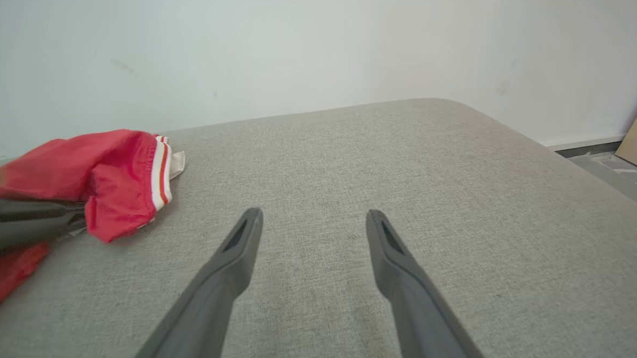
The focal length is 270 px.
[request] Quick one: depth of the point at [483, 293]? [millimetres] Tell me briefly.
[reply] Somewhere near 159 mm.
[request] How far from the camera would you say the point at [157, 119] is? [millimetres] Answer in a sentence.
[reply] It's 575 mm away.
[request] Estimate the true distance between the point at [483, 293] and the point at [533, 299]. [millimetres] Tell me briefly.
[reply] Approximately 29 mm.
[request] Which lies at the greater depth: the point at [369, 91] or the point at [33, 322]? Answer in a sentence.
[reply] The point at [369, 91] lies farther out.
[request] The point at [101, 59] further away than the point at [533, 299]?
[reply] yes
